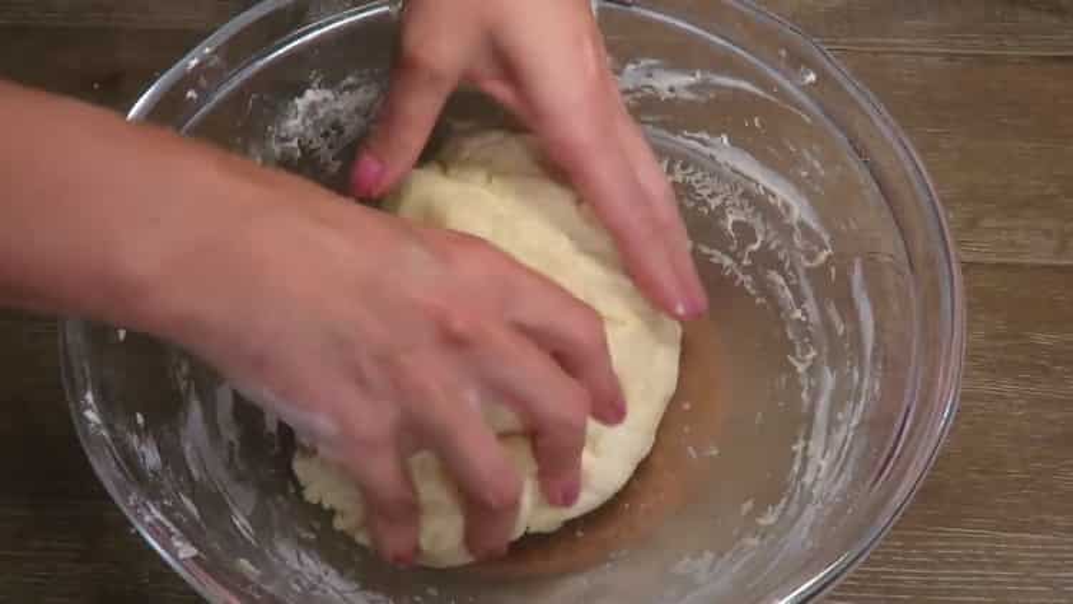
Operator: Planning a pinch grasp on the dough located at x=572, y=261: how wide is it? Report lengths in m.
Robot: 0.151
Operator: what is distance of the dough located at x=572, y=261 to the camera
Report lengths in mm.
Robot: 669
